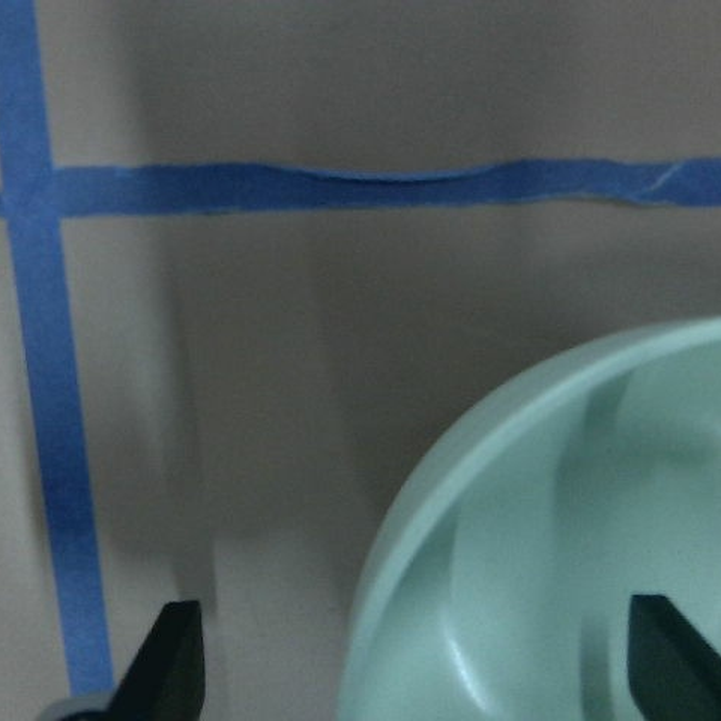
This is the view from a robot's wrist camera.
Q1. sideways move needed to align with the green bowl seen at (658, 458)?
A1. About 56 millimeters right, I think.

